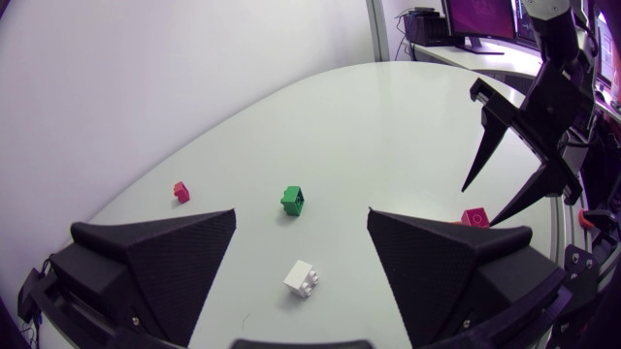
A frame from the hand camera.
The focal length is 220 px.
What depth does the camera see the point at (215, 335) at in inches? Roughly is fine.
7 inches.
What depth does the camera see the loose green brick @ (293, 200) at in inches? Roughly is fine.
12 inches.
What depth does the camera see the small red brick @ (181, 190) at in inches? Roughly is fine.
15 inches.
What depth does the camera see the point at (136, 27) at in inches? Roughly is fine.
16 inches.
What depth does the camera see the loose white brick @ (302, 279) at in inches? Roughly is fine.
8 inches.
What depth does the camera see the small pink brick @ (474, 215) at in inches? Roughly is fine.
8 inches.
